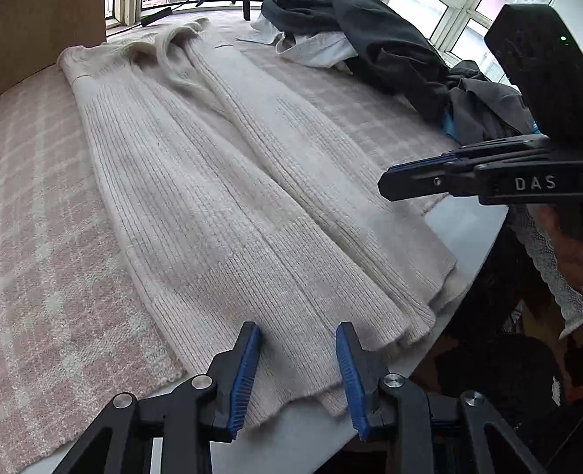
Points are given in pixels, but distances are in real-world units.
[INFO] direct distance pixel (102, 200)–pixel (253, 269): 0.12 metres.
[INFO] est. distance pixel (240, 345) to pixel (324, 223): 0.08 metres.
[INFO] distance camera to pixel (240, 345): 0.10 metres.
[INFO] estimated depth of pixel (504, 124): 0.25 metres.
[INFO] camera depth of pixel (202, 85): 0.22 metres.
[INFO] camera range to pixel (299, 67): 0.31 metres.
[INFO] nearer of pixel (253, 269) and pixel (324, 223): Pixel (253, 269).
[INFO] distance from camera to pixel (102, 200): 0.15 metres.
